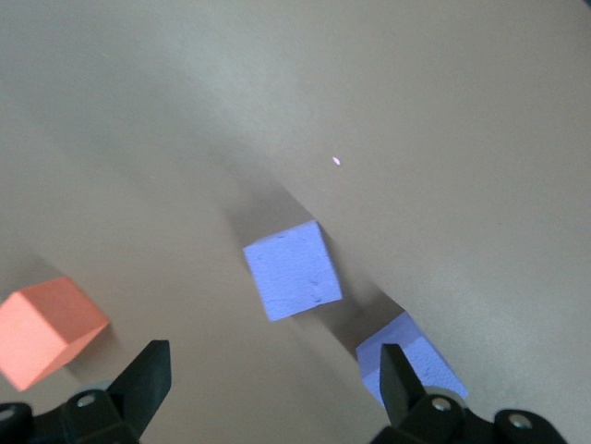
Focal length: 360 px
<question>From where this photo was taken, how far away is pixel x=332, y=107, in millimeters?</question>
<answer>318mm</answer>
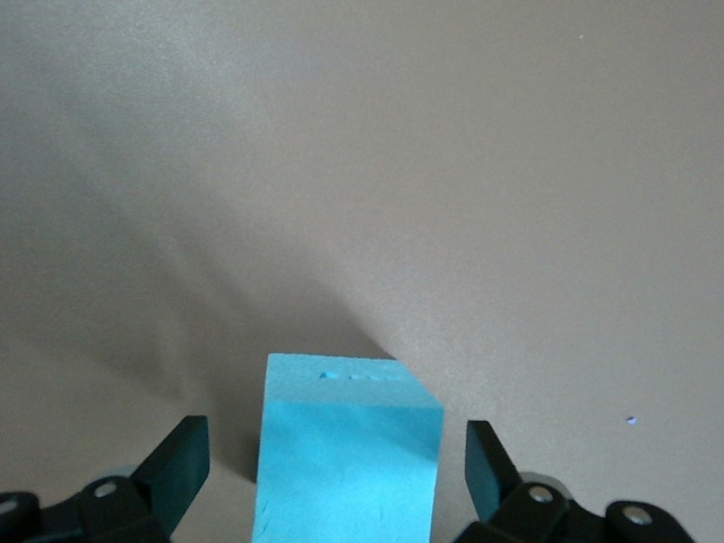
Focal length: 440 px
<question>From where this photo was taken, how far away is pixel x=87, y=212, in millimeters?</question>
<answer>170mm</answer>
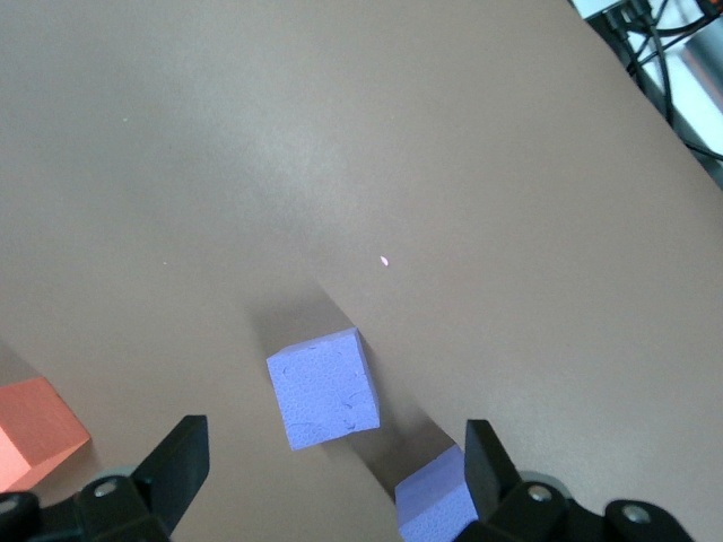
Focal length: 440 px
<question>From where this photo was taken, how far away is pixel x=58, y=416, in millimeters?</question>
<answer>328mm</answer>
